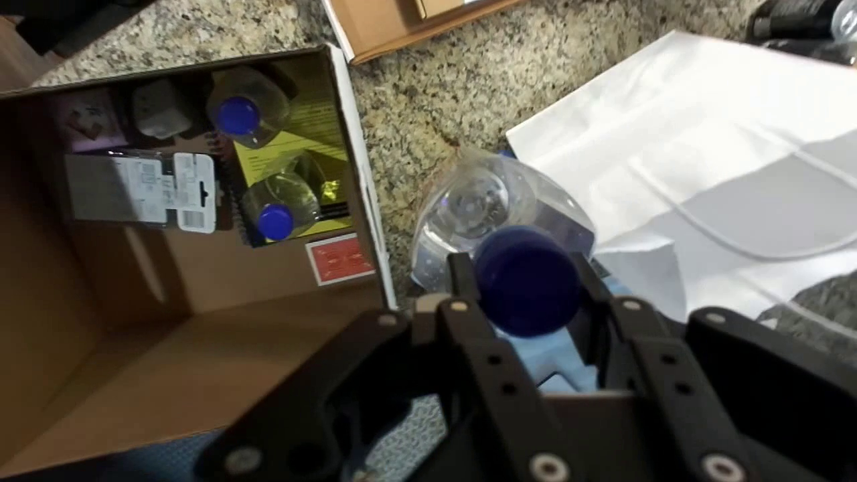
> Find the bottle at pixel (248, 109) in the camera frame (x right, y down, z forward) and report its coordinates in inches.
[-5.8, -4.2, 15.5]
